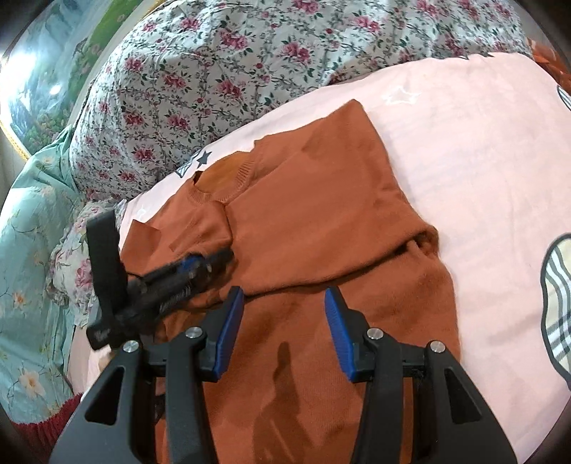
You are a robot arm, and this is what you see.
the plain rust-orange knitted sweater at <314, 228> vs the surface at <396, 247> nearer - the surface at <396, 247>
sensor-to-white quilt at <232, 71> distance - 31.3 cm
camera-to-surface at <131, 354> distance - 5.8 cm
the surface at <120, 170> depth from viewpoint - 49.7 cm
